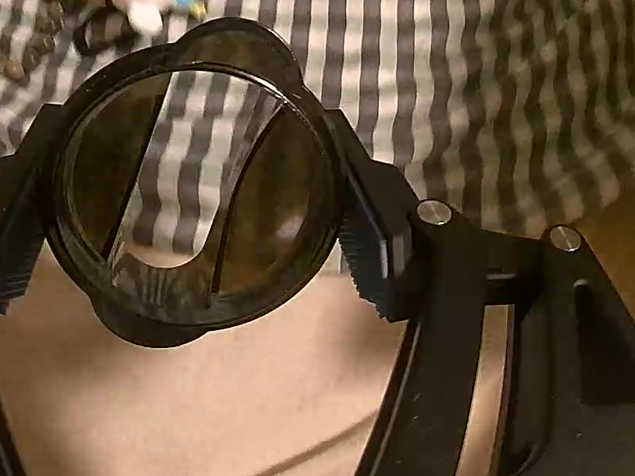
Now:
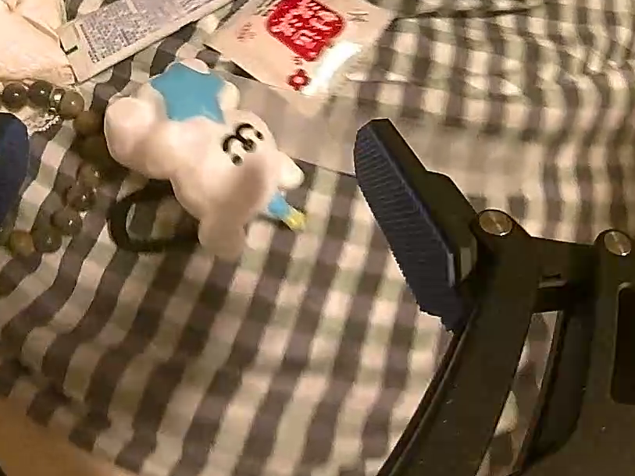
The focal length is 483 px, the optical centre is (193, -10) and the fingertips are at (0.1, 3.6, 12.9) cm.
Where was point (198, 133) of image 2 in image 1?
out of view
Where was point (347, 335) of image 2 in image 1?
[249, 91]
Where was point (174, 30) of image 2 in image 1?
out of view
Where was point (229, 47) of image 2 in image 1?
out of view
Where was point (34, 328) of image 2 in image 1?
[28, 118]
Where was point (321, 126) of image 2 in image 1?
out of view
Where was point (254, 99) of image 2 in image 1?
out of view
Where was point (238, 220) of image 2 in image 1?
[154, 5]
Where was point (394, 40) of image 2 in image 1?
out of view
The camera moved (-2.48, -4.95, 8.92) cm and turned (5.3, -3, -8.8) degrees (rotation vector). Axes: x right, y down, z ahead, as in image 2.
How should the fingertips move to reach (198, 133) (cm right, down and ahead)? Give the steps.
In image 1: out of view, so can't triangulate
Depth ~ 15.0 cm
Right of the camera ~ 0.2 cm
Down from the camera ~ 4.6 cm
Offset = (right, down, depth) - fingertips = (0.2, 4.6, 15.0) - (0.1, 3.6, 12.9) = (0.1, 1.0, 2.1) cm
Between the fingers? no
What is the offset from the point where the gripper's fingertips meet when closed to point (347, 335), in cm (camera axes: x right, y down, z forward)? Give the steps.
In image 1: (249, 91)
Lens distortion: too large to triangulate
Depth ~ 13.5 cm
Right of the camera ~ 5.6 cm
Down from the camera ~ 12.5 cm
Offset = (right, down, depth) - fingertips = (5.6, 12.5, 13.5) - (0.1, 3.6, 12.9) = (5.5, 8.9, 0.6) cm
Between the fingers? no
